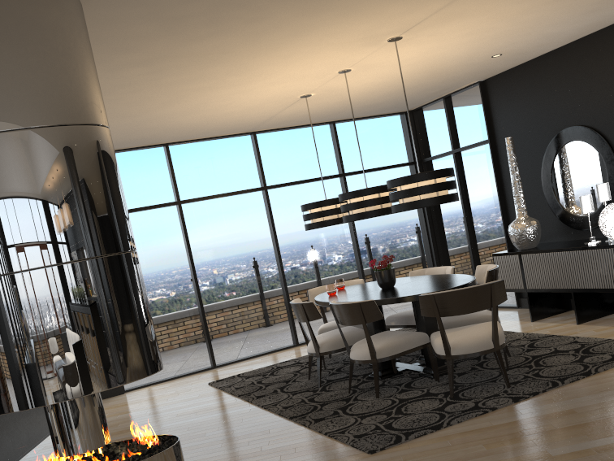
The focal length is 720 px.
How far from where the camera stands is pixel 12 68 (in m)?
3.18

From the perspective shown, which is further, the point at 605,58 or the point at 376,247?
the point at 376,247

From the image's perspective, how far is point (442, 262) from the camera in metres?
9.85

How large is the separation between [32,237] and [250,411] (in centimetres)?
333

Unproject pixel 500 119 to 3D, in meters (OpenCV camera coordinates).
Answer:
(2.24, -1.28, 8.35)

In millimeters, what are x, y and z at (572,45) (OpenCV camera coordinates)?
(2630, -1827, 7203)

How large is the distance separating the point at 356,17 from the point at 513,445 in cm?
292

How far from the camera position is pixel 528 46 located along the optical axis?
23.1ft

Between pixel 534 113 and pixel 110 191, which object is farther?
pixel 534 113

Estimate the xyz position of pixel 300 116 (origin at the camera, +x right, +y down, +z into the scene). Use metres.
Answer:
(-0.07, -1.32, 8.60)

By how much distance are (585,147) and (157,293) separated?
5.00 meters

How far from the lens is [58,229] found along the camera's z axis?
3192 millimetres

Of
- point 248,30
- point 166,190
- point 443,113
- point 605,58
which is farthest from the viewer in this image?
point 443,113

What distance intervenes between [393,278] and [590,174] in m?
2.44

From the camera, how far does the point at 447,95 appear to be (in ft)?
29.8

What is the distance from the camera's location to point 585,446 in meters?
3.69

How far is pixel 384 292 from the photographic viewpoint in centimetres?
615

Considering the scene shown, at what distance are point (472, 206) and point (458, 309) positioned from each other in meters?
4.22

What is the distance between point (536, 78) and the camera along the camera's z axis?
25.3 ft

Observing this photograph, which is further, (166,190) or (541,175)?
(166,190)

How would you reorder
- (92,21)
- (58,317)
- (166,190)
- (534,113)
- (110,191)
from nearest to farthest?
(58,317), (110,191), (92,21), (534,113), (166,190)

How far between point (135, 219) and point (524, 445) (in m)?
5.74

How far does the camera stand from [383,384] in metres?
5.99
